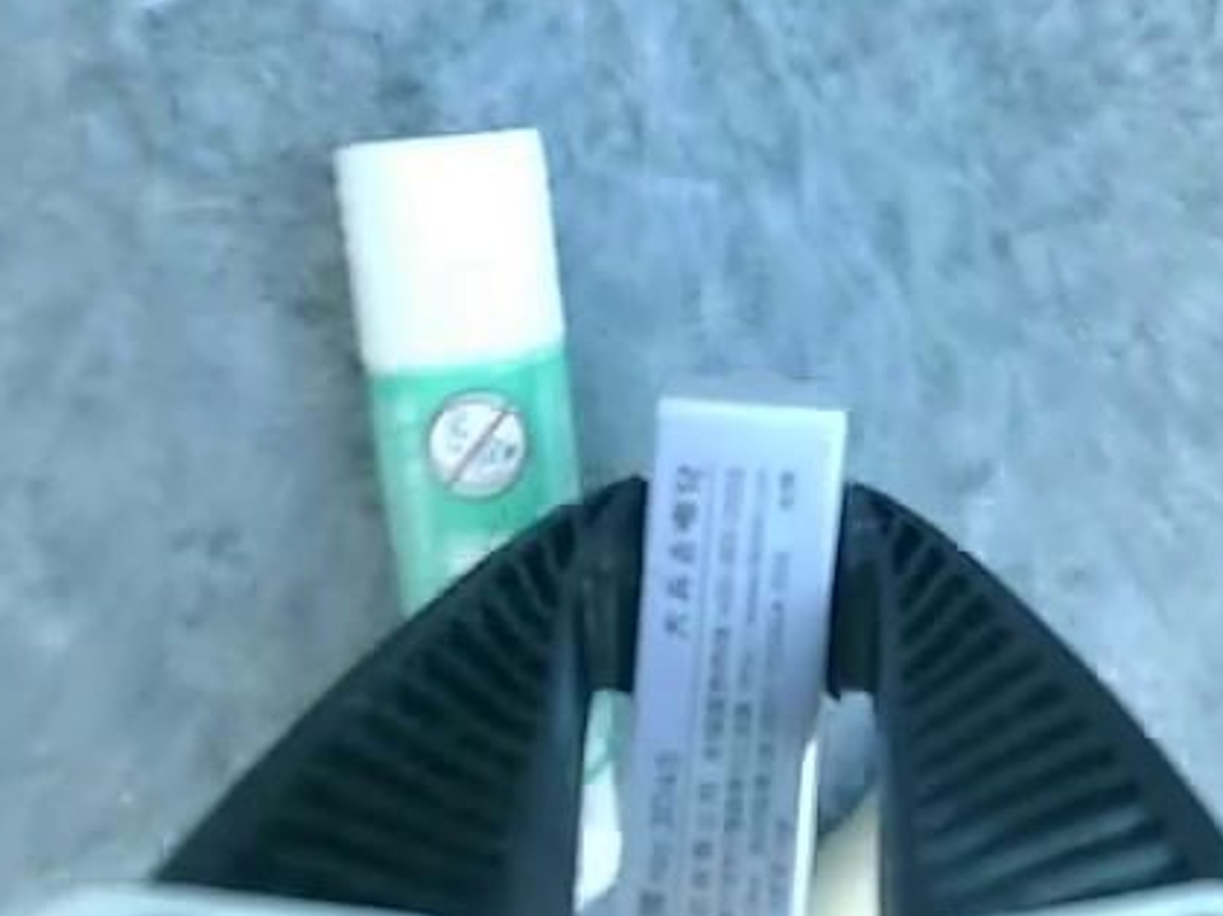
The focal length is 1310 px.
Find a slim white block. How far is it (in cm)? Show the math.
Location: (742, 713)
Endpoints: (633, 678), (825, 694)
Apparent size = sqrt((825 - 633)**2 + (694 - 678)**2) = 193 px
Real size ~ 1.7 cm
Distance = focal length * real size / apparent size = 1310 * 1.7 / 193 = 11.5 cm
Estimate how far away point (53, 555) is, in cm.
14.5
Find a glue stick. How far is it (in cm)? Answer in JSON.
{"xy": [456, 345], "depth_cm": 12.6}
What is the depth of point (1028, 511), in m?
0.147
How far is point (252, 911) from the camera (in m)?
0.072
